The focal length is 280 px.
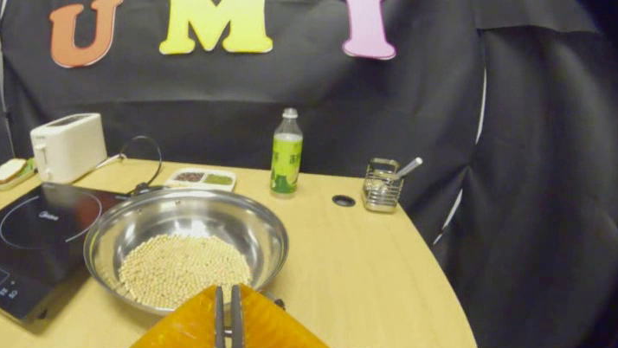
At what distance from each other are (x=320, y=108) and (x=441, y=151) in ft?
1.589

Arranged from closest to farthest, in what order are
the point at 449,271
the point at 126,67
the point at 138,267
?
the point at 138,267, the point at 126,67, the point at 449,271

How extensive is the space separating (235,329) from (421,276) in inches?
16.34

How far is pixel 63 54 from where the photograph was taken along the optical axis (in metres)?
0.595

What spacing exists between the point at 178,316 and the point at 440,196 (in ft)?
3.578

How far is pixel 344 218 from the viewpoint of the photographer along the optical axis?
0.579 metres

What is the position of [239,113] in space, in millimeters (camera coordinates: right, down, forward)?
(-209, -214, 828)

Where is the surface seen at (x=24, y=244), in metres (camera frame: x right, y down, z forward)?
(-0.396, 0.121, 0.229)

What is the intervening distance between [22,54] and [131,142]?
0.645 metres

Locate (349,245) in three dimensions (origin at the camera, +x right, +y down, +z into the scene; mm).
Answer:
(78, 142, 488)

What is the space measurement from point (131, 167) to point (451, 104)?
1080mm

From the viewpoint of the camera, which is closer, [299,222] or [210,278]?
[210,278]

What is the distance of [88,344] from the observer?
180 millimetres

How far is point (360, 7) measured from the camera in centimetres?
74.3

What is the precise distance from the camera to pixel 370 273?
16.36 inches

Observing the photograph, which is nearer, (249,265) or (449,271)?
(249,265)

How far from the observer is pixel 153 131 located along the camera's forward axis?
0.795 meters

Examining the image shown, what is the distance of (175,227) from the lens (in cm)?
40.5

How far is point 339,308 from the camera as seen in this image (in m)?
0.338

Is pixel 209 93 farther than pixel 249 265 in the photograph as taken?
Yes

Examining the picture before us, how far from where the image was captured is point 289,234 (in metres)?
0.497

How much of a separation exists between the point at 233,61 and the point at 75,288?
78.1 centimetres

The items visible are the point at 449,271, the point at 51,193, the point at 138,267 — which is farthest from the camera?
the point at 449,271
